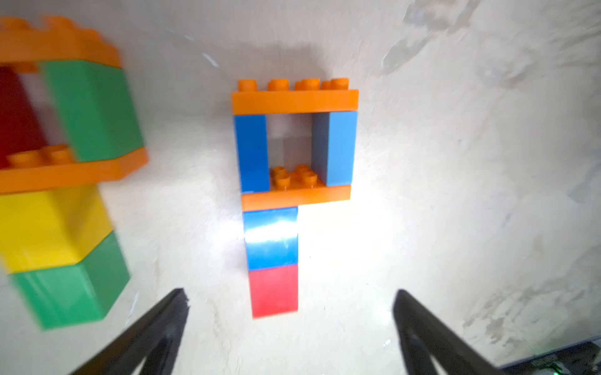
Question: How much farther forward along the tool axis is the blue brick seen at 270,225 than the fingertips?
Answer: 3cm

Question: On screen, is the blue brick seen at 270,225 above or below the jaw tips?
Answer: Above

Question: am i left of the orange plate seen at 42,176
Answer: Nope

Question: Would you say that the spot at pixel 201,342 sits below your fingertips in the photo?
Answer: Yep

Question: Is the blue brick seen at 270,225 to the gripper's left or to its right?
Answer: Left

